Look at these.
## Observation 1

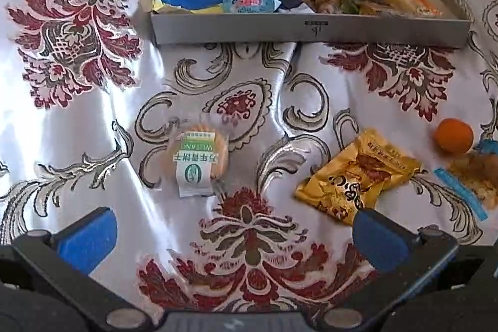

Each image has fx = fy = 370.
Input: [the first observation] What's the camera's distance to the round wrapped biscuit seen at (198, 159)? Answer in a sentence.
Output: I'd say 27.2 cm.
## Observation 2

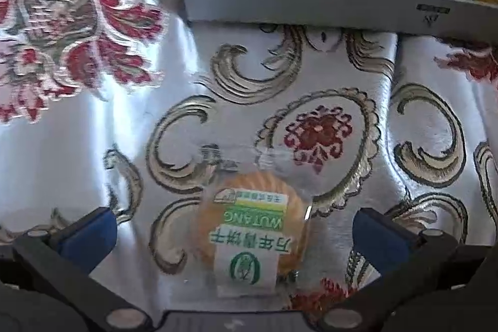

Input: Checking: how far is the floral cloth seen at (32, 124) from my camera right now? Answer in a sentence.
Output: It's 17.8 cm away.
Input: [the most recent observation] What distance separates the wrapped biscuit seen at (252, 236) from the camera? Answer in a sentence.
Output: The depth is 14.5 cm.
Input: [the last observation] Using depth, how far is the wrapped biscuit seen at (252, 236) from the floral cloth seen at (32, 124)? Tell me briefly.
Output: Looks like 12.9 cm.
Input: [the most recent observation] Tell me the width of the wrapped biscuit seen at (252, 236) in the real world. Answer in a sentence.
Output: That'd be about 4.7 cm.
